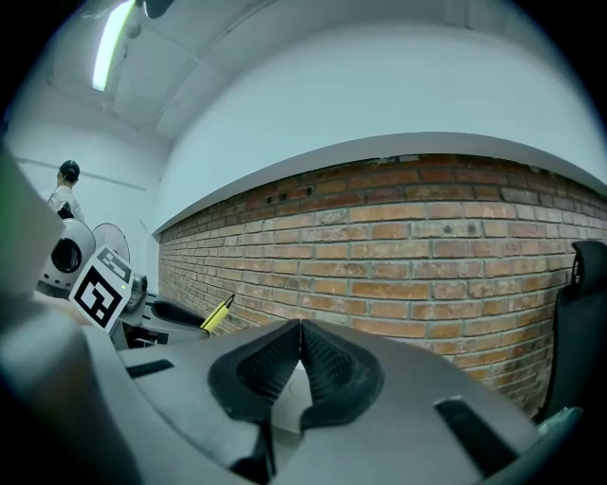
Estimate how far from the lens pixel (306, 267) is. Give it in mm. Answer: approximately 490 millimeters
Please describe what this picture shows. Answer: A wide-angle view from a gripper shows its dark, ridged jaws in front of a brick wall, with a square black-and-white marker and a person in the background at the left.
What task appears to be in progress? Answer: Unclear; the gripper appears to hold nothing.
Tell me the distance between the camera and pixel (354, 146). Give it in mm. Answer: approximately 336 millimeters
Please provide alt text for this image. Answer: Fisheye view of a robotic gripper facing a brick wall in a white-ceilinged room.
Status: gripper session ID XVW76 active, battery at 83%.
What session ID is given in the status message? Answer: The session ID is XVW76.
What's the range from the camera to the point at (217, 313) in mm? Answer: approximately 192 millimeters
